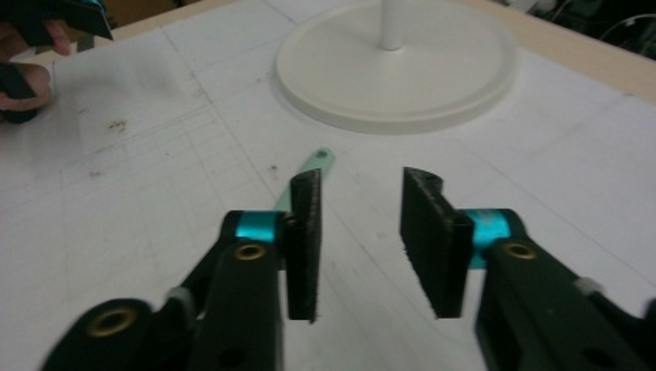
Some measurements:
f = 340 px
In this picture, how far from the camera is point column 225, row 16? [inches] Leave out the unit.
16.2
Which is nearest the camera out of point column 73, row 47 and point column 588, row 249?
point column 588, row 249
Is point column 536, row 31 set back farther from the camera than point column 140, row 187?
Yes
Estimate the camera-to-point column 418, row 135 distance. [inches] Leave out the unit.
9.3
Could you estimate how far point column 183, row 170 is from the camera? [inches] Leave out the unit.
9.4
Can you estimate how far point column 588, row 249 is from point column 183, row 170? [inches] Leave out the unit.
9.8
